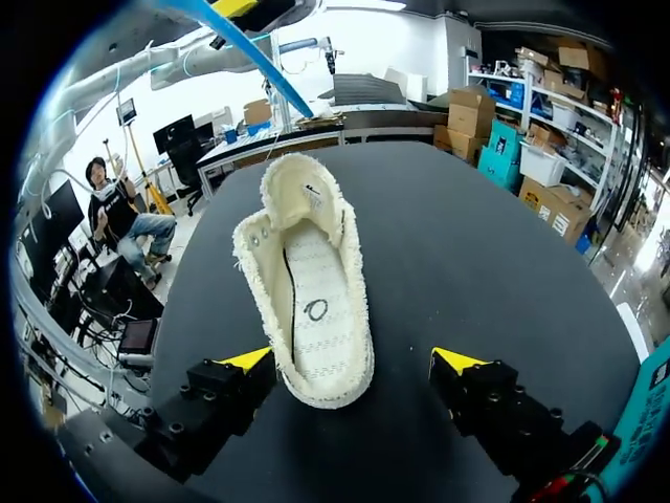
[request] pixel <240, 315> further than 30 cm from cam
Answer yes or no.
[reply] no
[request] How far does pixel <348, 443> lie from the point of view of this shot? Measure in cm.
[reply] 12.9 cm
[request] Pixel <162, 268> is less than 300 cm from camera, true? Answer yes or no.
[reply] yes
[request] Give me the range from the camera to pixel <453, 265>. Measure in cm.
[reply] 24.9 cm
